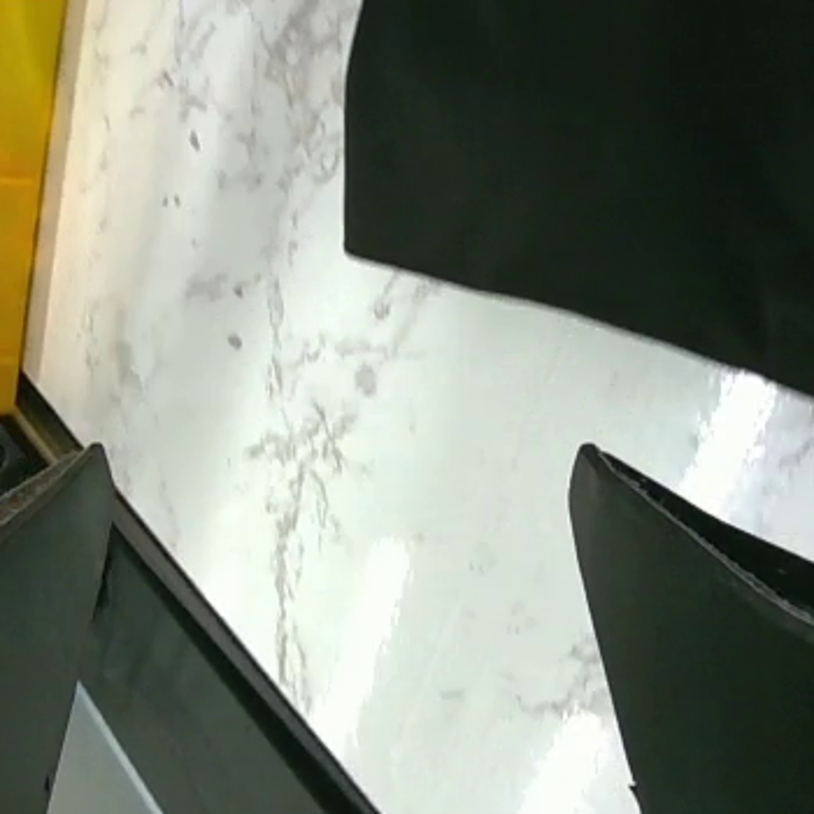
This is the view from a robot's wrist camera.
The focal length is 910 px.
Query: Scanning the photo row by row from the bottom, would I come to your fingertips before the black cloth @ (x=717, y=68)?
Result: Yes
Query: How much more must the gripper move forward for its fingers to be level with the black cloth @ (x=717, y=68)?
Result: 122 mm
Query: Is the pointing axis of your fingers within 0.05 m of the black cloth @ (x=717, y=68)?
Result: No
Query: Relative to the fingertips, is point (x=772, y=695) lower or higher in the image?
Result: Lower
